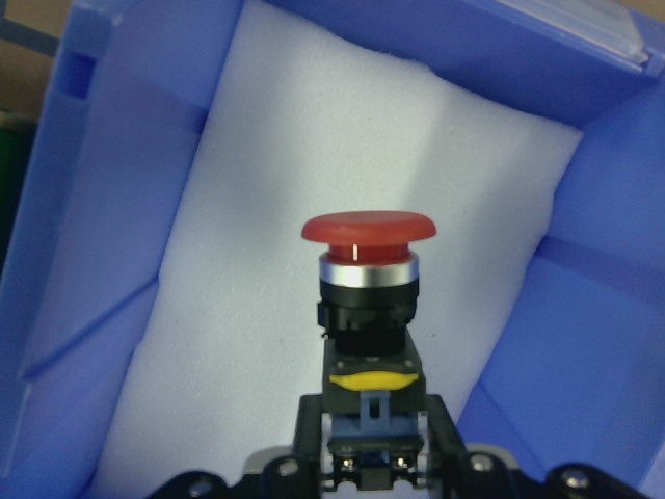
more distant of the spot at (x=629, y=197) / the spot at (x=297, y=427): The spot at (x=629, y=197)
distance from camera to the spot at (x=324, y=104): 228 mm
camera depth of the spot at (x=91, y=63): 117 mm
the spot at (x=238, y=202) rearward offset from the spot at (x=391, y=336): 96 mm
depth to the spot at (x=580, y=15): 194 mm
